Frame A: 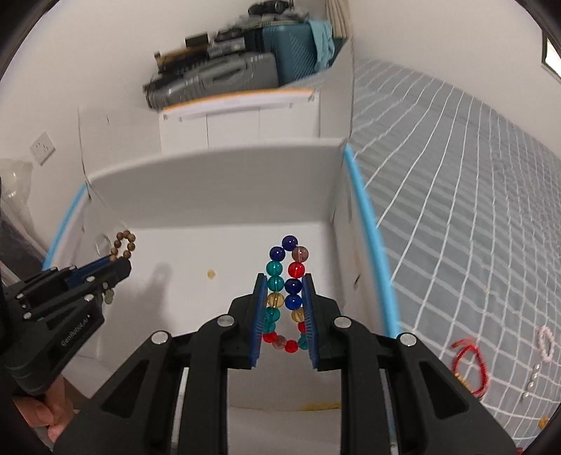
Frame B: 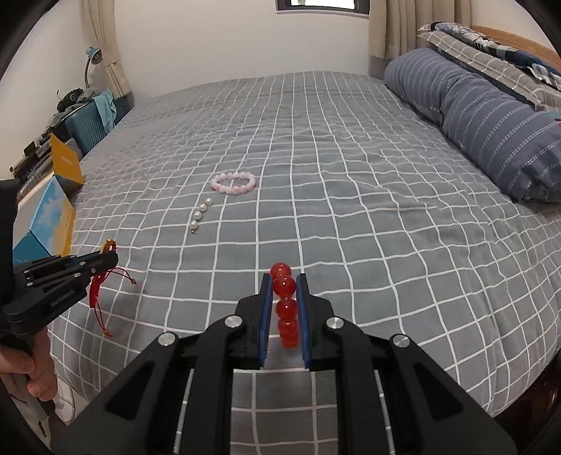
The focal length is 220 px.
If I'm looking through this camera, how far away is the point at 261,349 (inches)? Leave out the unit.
2.6
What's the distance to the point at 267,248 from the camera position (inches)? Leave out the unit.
9.9
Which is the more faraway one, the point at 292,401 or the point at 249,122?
point at 249,122
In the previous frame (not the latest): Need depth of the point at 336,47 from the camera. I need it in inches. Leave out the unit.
30.2
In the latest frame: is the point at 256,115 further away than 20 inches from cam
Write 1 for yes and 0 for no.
1
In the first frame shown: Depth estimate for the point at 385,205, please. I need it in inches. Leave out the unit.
11.7
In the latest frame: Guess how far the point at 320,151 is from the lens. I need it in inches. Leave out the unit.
16.9
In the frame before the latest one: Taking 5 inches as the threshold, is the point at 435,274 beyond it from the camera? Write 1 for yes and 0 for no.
1
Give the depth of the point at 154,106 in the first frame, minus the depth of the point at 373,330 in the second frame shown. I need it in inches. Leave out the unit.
12.5
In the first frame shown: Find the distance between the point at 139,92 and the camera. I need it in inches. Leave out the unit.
20.8
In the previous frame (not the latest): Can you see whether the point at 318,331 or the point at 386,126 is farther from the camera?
point at 386,126
